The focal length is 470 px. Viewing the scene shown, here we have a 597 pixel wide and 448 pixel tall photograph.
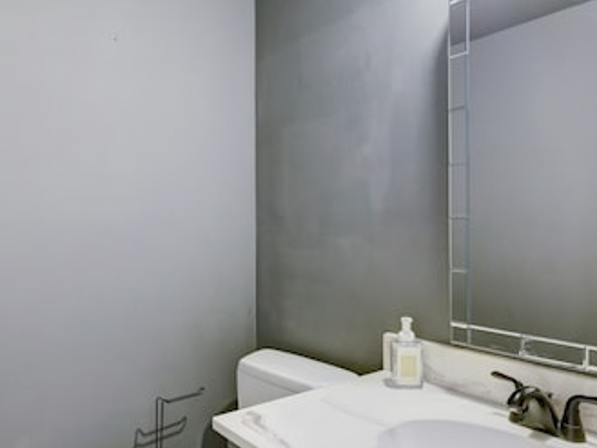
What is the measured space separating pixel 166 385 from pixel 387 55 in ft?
4.62

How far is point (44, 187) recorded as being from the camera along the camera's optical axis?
5.11ft

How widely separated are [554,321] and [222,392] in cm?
134

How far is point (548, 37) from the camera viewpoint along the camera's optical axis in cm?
109

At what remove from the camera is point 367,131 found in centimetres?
152

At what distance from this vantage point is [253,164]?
2035 mm

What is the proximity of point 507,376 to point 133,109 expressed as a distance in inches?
58.5

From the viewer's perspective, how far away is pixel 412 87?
1.39 meters

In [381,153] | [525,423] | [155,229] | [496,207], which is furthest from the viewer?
[155,229]

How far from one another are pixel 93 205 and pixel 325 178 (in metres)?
0.81

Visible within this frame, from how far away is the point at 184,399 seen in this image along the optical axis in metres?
1.80

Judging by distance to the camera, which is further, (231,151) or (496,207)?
(231,151)

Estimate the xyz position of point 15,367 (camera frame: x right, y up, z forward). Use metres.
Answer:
(-0.89, -0.46, 1.48)

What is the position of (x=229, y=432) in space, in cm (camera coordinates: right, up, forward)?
(-14, -44, 95)

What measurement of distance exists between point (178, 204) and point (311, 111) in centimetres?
61

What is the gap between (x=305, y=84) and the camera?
177cm

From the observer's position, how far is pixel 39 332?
5.01ft

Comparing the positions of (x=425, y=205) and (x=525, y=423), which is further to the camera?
(x=425, y=205)

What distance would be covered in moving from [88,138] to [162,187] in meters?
0.30

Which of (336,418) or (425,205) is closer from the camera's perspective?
(336,418)

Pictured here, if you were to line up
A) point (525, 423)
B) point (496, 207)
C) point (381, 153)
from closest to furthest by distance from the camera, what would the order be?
point (525, 423) < point (496, 207) < point (381, 153)

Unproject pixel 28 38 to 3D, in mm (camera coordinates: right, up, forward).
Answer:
(-847, 576, 1554)

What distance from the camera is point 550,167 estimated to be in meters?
1.06
